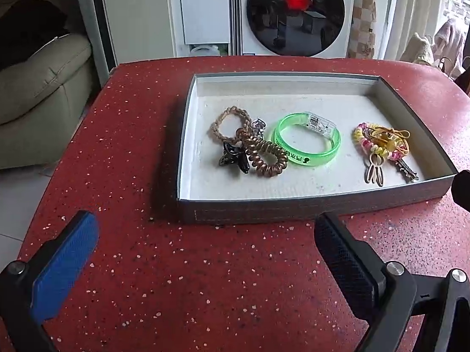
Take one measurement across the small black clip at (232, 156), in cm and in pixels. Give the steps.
Physical size ≈ 2.5 cm
Endpoints: (223, 154), (248, 160)
Size in the image = √((248 − 223)² + (160 − 154)²) = 26 px
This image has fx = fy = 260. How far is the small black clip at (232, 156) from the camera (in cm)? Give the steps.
Depth = focal length × physical size ÷ size in the image = 260 × 2.5 ÷ 26 = 25.0 cm
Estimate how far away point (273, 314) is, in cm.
14.9
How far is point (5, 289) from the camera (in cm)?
5.1
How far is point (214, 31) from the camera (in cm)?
122.8
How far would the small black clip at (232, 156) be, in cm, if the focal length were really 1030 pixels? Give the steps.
Depth = focal length × physical size ÷ size in the image = 1030 × 2.5 ÷ 26 = 99.0 cm
